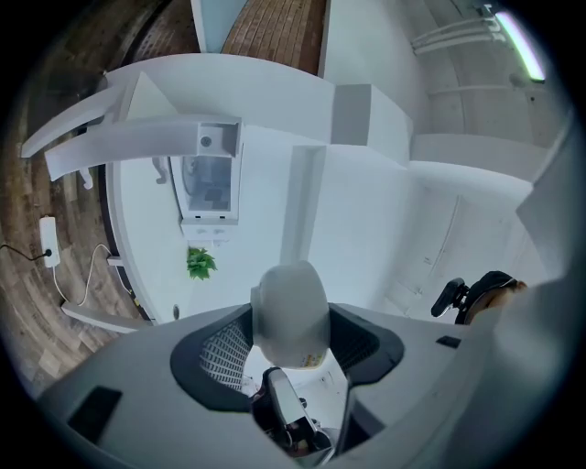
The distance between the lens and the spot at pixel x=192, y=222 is forty-eight centimetres.
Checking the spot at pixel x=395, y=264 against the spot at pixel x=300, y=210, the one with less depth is the spot at pixel x=300, y=210.
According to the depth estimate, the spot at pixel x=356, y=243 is one hundred eight centimetres from the camera.
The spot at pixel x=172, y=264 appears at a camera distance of forty-one centimetres.
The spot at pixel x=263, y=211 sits eighty-seven centimetres from the camera.
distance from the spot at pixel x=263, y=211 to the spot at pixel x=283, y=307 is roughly eighty-three centimetres
